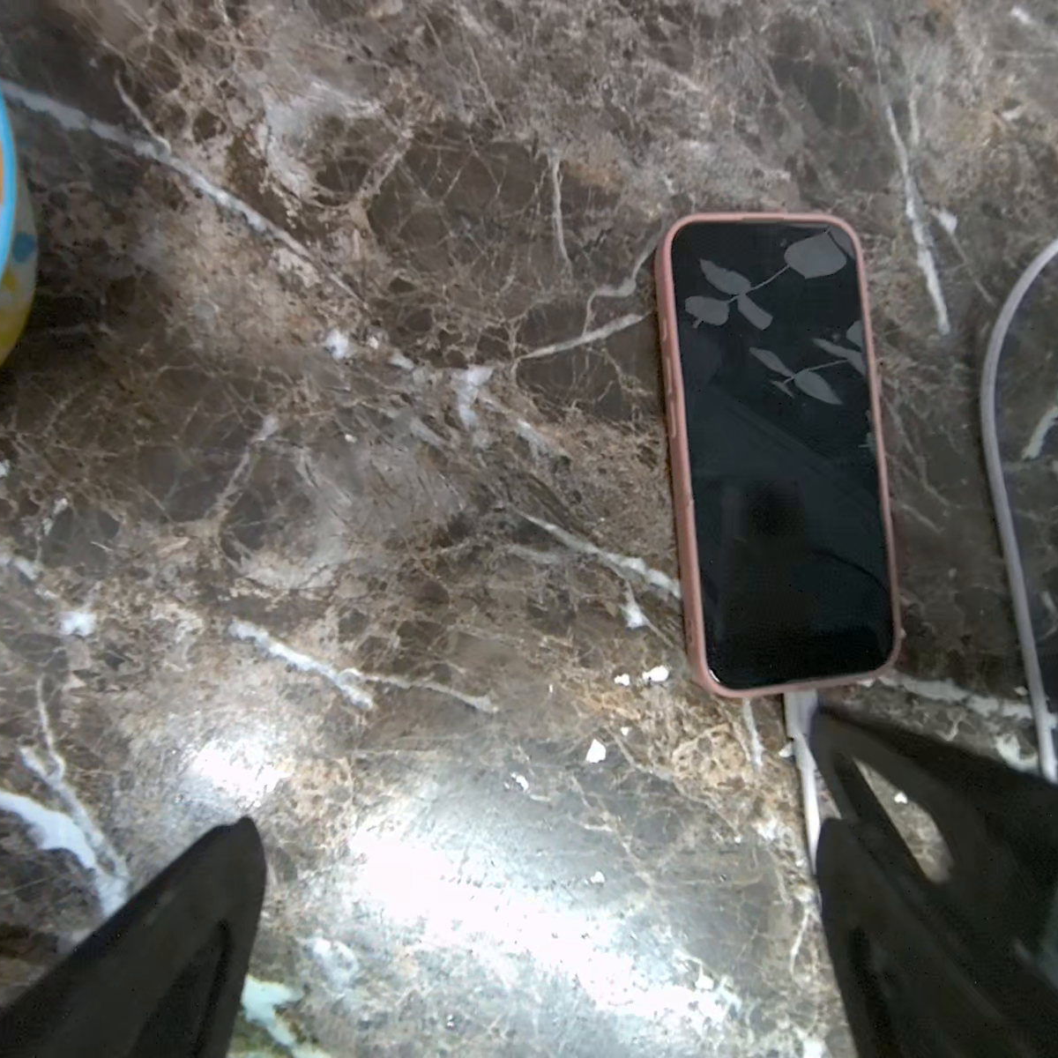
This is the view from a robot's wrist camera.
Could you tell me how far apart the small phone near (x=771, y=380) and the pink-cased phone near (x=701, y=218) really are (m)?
The distance is about 0.055m.
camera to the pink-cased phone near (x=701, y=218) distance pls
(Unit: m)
Approximately 0.196m.
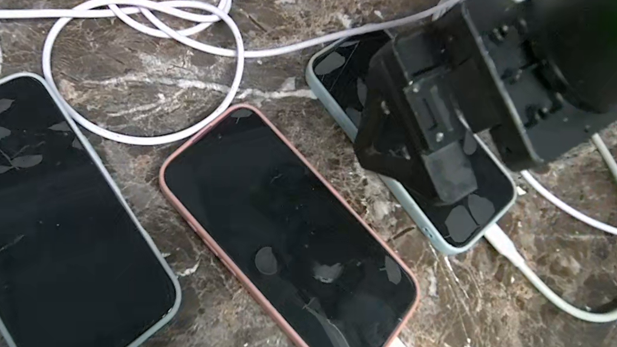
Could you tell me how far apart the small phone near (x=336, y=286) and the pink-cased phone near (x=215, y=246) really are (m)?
The distance is about 0.068m.
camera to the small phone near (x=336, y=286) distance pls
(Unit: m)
Approximately 0.219m.
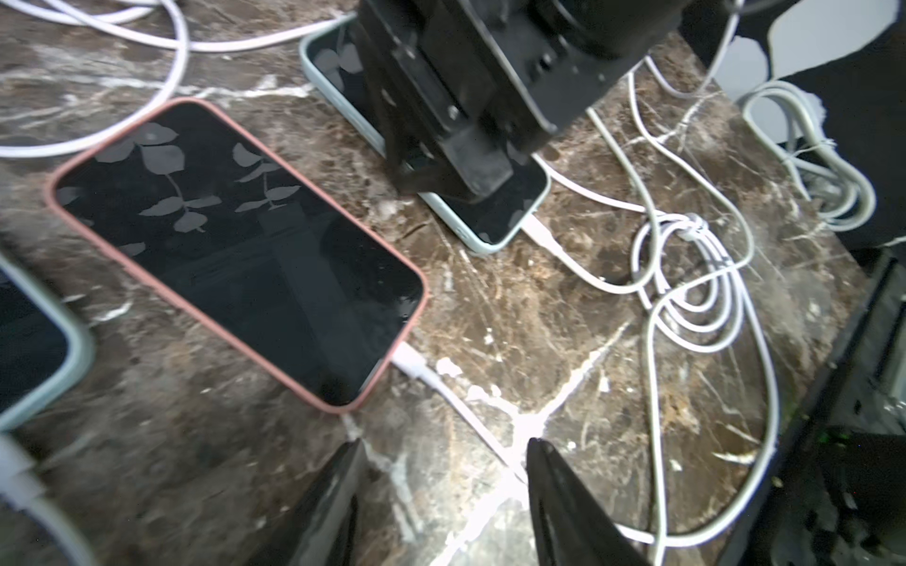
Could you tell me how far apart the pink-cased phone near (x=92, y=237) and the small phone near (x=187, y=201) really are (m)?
The distance is about 0.035m.
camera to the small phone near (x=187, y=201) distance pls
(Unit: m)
Approximately 0.142m.
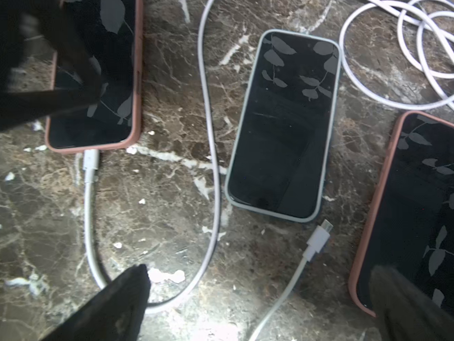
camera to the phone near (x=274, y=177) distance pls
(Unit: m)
Approximately 0.178m.
